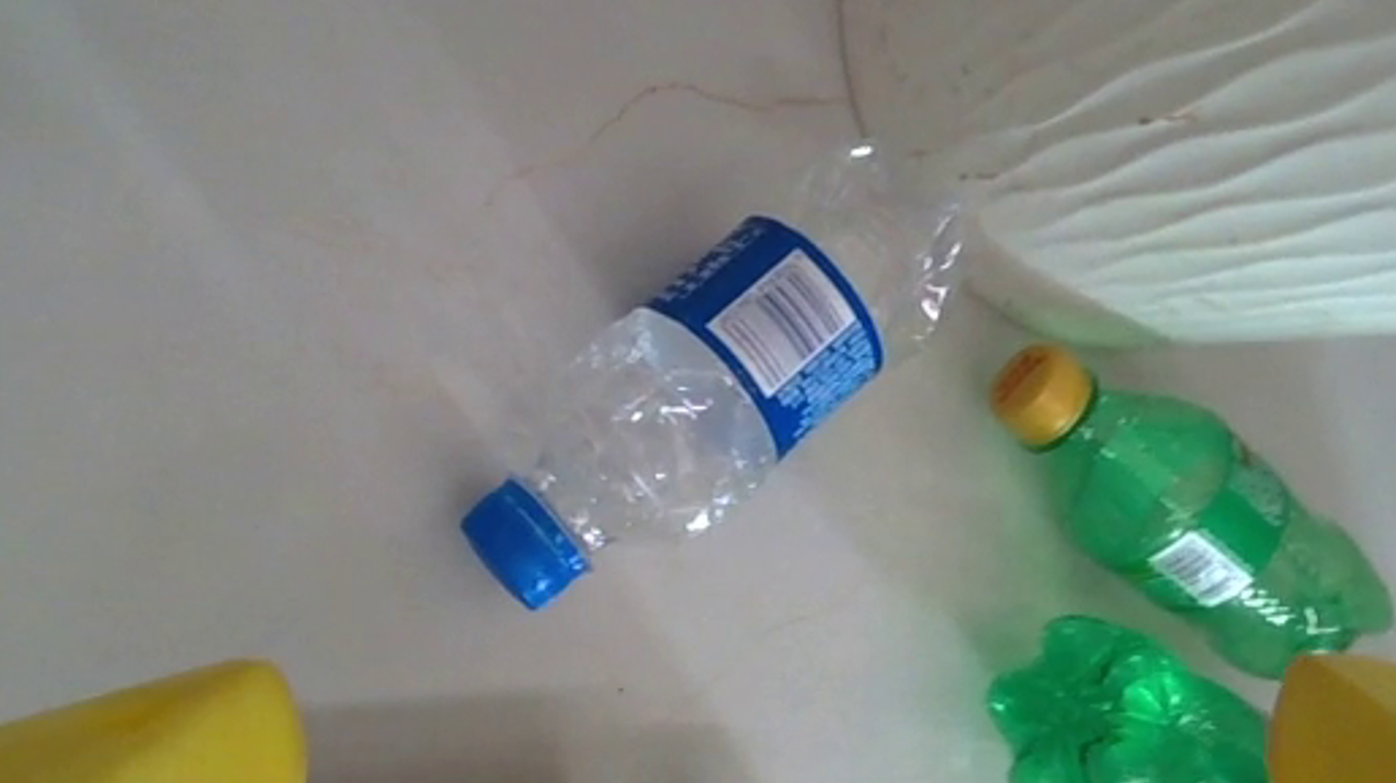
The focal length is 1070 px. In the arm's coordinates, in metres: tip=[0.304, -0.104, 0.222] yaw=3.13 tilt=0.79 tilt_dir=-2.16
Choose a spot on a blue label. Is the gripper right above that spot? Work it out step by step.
Blue label: pixel (768, 299)
Where the gripper would land: (393, 592)
Offset right in the picture ≈ 0.078 m
Offset up in the picture ≈ 0.073 m
Picture right, in the arm's axes = (cos(yaw), sin(yaw)) = (cos(3.13), sin(3.13)) = (-1.000, 0.012)
Picture up, in the arm's axes = (-sin(yaw), cos(yaw)) = (-0.012, -1.000)
Move = offset right · picture right + offset up · picture up = 0.078 · (-1.000, 0.012) + 0.073 · (-0.012, -1.000) = (-0.079, -0.072) m
Goal = tip + move = (0.304, -0.104) + (-0.079, -0.072) = (0.225, -0.176) m
Distance to move = √((-0.079)² + (-0.072)²) = 0.107 m
Lined up (within 0.02 m)? 0.107 ≥ 0.02, so no
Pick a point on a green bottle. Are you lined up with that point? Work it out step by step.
Green bottle: pixel (1164, 497)
Where the gripper would land: (393, 592)
Offset right in the picture ≈ 0.217 m
Offset up in the picture ≈ 0.024 m
Picture right, in the arm's axes = (cos(yaw), sin(yaw)) = (cos(3.13), sin(3.13)) = (-1.000, 0.012)
Picture up, in the arm's axes = (-sin(yaw), cos(yaw)) = (-0.012, -1.000)
Move = offset right · picture right + offset up · picture up = 0.217 · (-1.000, 0.012) + 0.024 · (-0.012, -1.000) = (-0.217, -0.021) m
Goal = tip + move = (0.304, -0.104) + (-0.217, -0.021) = (0.087, -0.125) m
Distance to move = √((-0.217)² + (-0.021)²) = 0.218 m
Lined up (within 0.02 m)? 0.218 ≥ 0.02, so no
